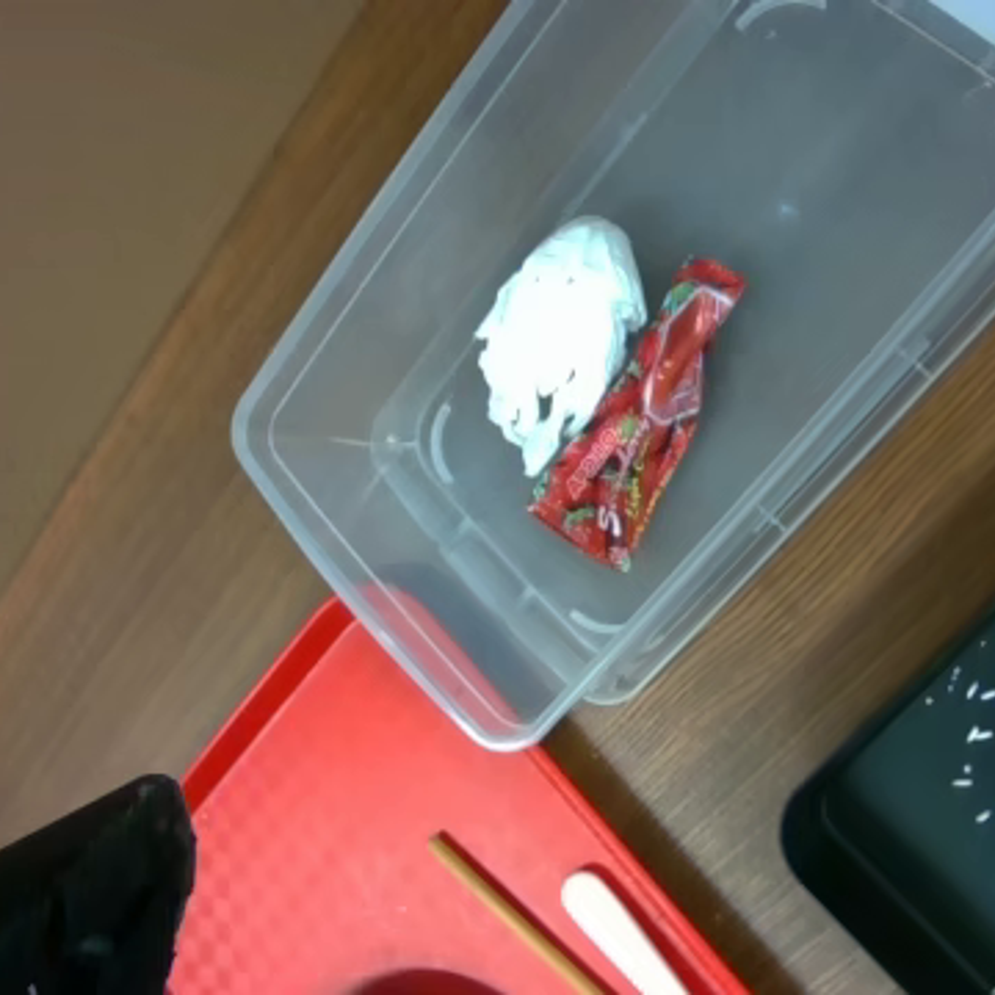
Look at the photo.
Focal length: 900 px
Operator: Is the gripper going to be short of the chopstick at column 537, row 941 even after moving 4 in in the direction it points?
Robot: Yep.
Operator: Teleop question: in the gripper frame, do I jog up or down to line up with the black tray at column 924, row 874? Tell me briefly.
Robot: Shift down.
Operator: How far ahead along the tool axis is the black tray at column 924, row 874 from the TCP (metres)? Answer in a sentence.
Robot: Depth-wise, along the approach, the black tray at column 924, row 874 lies in front of the fingers by 0.189 m.
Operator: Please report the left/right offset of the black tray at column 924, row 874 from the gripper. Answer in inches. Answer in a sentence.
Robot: The sideways correction needed to align the end effector with the black tray at column 924, row 874 is 4.7 in right.
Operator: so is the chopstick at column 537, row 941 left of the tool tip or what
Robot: Yep.
